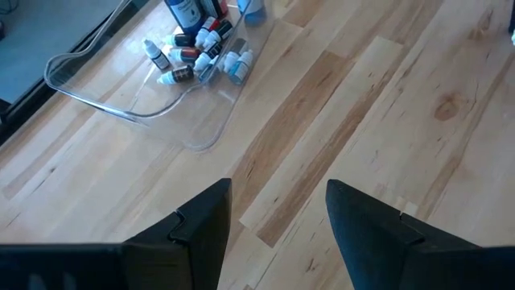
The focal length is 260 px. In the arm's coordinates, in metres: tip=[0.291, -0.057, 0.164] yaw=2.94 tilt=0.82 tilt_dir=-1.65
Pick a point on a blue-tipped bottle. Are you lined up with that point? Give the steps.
Blue-tipped bottle: pixel (254, 12)
Where the gripper would land if lowered vertically: (292, 240)
Error right in the picture ≈ -0.034 m
Error up in the picture ≈ 0.285 m
Picture right, in the arm's axes = (cos(yaw), sin(yaw)) = (cos(2.94), sin(2.94)) = (-0.980, 0.200)
Picture up, in the arm's axes = (-sin(yaw), cos(yaw)) = (-0.200, -0.980)
Move = error right × picture right + error up × picture up = -0.034 × (-0.980, 0.200) + 0.285 × (-0.200, -0.980) = (-0.024, -0.286) m
Target = tip + move = (0.291, -0.057) + (-0.024, -0.286) = (0.267, -0.343) m
Distance to move = √((-0.024)² + (-0.286)²) = 0.287 m
Lined up (within 0.02 m)? 0.287 ≥ 0.02, so no
